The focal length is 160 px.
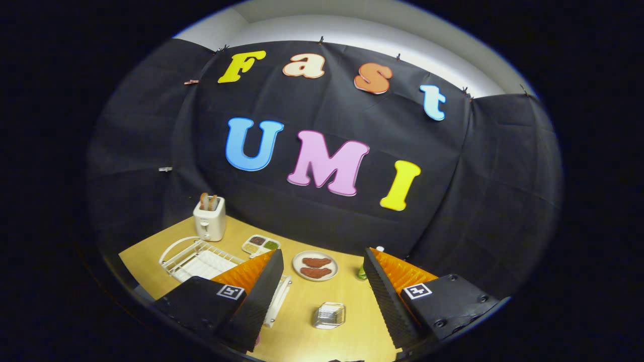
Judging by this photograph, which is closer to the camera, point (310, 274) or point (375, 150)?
point (310, 274)

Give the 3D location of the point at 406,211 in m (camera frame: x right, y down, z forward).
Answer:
(0.435, 0.151, 0.809)

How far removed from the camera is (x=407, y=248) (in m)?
0.872

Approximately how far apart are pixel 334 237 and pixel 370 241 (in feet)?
0.668

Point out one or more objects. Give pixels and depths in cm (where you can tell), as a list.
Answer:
- dish rack (193, 259)
- table (302, 306): 39.2 cm
- small wire basket (329, 315)
- white toaster (210, 219): 52.9 cm
- round pale dish (315, 265): 61.2 cm
- small rectangular tray (260, 245): 66.0 cm

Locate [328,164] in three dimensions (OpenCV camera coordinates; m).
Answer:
(0.009, -0.123, 0.761)

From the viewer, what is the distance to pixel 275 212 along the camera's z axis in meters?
0.833

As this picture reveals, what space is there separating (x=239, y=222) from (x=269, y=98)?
2.511 ft

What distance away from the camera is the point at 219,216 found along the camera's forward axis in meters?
0.590

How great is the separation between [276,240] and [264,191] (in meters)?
0.288

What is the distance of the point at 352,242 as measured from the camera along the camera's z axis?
2.800ft

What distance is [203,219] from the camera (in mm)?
512

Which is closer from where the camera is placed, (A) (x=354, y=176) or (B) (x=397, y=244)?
(A) (x=354, y=176)

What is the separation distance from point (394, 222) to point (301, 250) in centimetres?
51.5

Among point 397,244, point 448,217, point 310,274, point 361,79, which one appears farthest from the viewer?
point 397,244

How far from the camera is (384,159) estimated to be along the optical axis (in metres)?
0.744

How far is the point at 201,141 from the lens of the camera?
0.739m

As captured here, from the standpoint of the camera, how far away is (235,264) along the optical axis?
48.8cm
